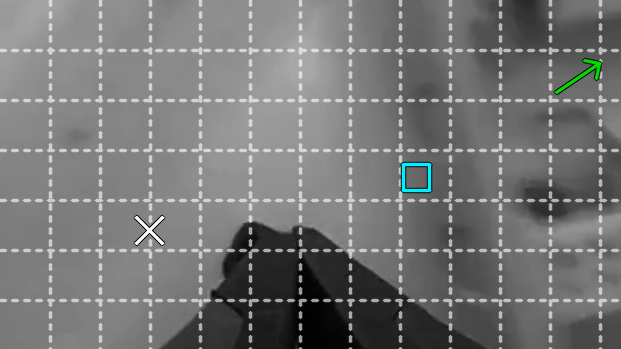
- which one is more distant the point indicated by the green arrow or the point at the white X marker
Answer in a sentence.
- From the camera's viewpoint, the farther of the point indicated by the green arrow and the point at the white X marker is the point indicated by the green arrow.
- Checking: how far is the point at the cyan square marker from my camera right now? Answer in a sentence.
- Measured from the camera, the point at the cyan square marker is 4.6 in away.
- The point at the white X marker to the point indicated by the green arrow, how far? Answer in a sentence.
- The distance from the point at the white X marker to the point indicated by the green arrow is 4.0 in.
